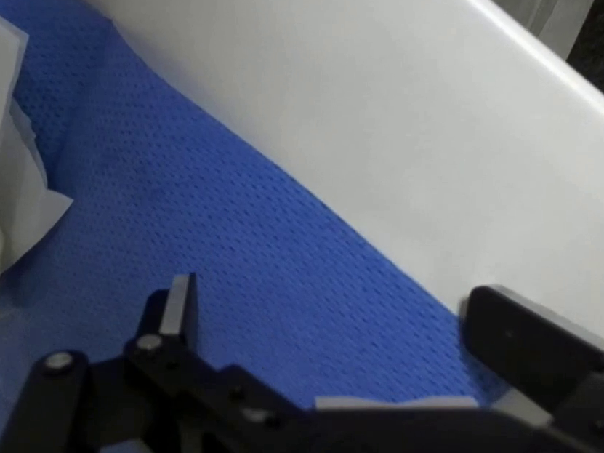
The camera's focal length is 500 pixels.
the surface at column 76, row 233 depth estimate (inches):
8.5
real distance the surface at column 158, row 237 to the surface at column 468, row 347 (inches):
4.7
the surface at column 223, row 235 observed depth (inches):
7.4
